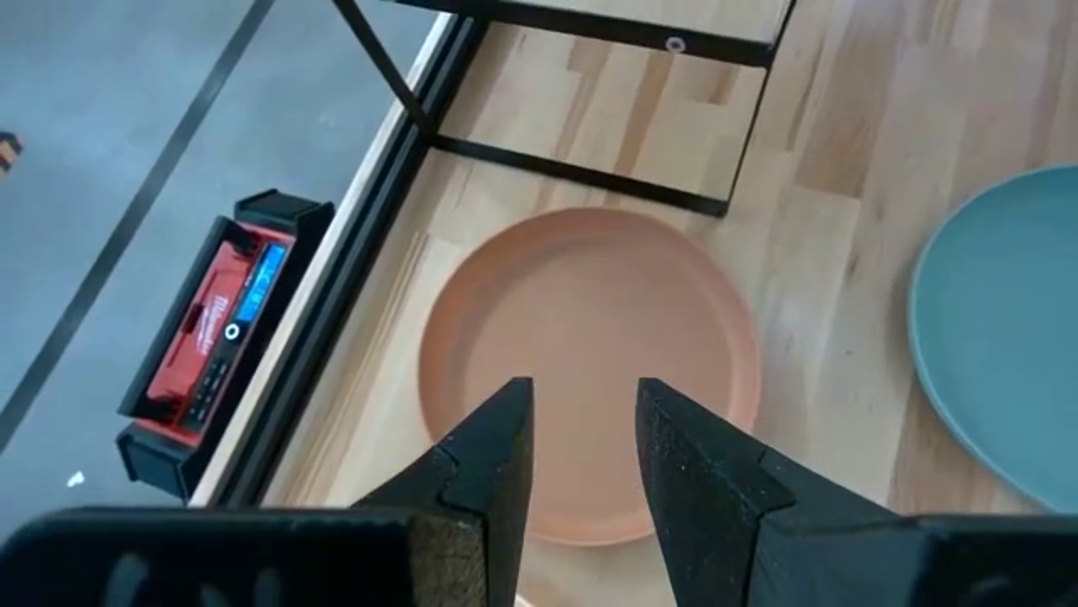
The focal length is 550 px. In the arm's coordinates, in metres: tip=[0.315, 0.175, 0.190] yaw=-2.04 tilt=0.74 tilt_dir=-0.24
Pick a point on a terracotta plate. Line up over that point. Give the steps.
Terracotta plate: at (590, 304)
Where the gripper would land: (637, 475)
Gap right in the image ≈ -0.022 m
Gap up in the image ≈ 0.096 m
Image right, in the arm's axes = (cos(yaw), sin(yaw)) = (cos(-2.04), sin(-2.04)) = (-0.452, -0.892)
Image up, in the arm's axes = (-sin(yaw), cos(yaw)) = (0.892, -0.452)
Move = gap right * image right + gap up * image up = -0.022 * (-0.452, -0.892) + 0.096 * (0.892, -0.452) = (0.096, -0.024) m
Goal = tip + move = (0.315, 0.175) + (0.096, -0.024) = (0.411, 0.151) m
Distance to move = sqrt(0.096^2 + (-0.024)^2) = 0.099 m
Lined up to begin with (within 0.02 m)? 0.099 >= 0.02, so no
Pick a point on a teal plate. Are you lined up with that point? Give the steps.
Teal plate: at (994, 292)
Where the gripper would land: (637, 475)
Gap right in the image ≈ 0.194 m
Gap up in the image ≈ 0.089 m
Image right, in the arm's axes = (cos(yaw), sin(yaw)) = (cos(-2.04), sin(-2.04)) = (-0.452, -0.892)
Image up, in the arm's axes = (-sin(yaw), cos(yaw)) = (0.892, -0.452)
Move = gap right * image right + gap up * image up = 0.194 * (-0.452, -0.892) + 0.089 * (0.892, -0.452) = (-0.008, -0.213) m
Goal = tip + move = (0.315, 0.175) + (-0.008, -0.213) = (0.307, -0.038) m
Distance to move = sqrt((-0.008)^2 + (-0.213)^2) = 0.213 m
Lined up (within 0.02 m)? 0.213 >= 0.02, so no
